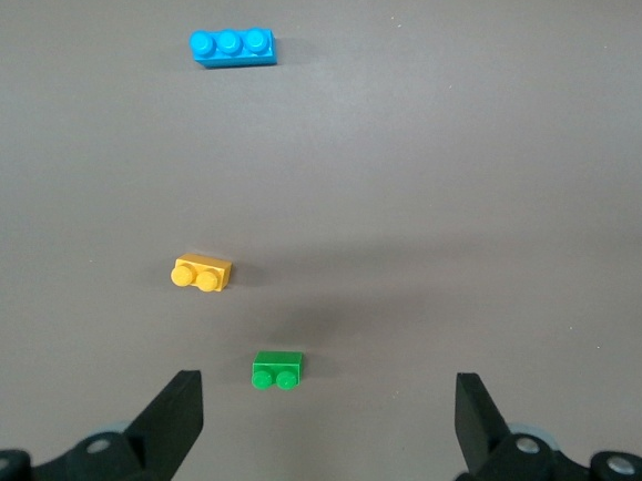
Q1. What's the remaining forward stroke to the yellow block in millimeters?
A1. 370 mm.

Q2. Which direction and how far sideways to align the fingertips with the green two-stud brick in millimeters?
A2. Left: 102 mm.

Q3. How much do the fingers need to go left or right to get in line with the yellow block in millimeters?
A3. Left: 181 mm.

